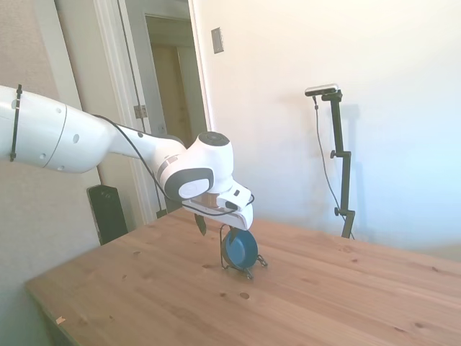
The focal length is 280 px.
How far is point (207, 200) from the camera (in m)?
0.692
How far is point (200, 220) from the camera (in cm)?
80.5
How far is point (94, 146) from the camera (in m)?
0.460
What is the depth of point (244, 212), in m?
0.696
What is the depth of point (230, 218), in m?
0.735
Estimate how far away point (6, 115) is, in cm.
38.2
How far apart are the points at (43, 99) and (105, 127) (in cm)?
9.7
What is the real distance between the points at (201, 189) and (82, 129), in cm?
26.3
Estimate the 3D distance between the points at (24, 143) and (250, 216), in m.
0.491
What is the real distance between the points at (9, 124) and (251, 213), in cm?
51.6
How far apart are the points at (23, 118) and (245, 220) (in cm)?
48.9
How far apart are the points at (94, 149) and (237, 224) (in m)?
0.401
